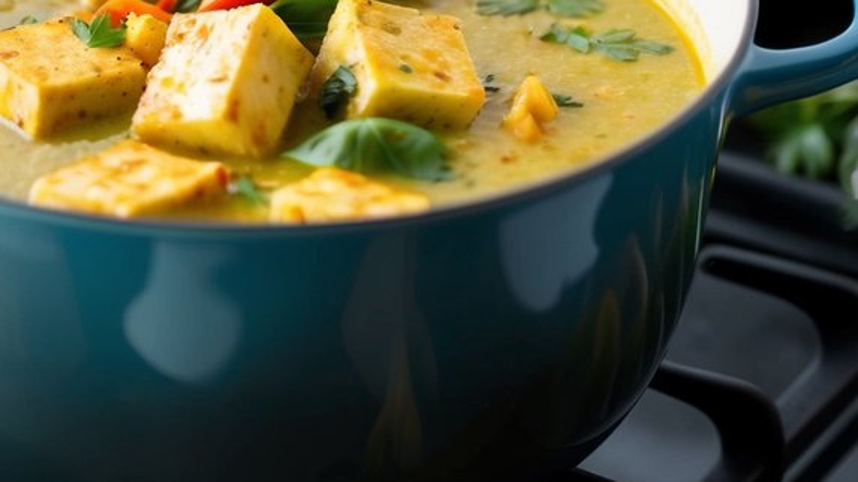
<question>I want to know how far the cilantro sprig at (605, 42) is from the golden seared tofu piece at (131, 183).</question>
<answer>17.5cm</answer>
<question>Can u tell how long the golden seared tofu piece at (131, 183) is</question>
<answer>4.8cm</answer>
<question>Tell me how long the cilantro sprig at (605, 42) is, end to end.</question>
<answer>3.6cm</answer>
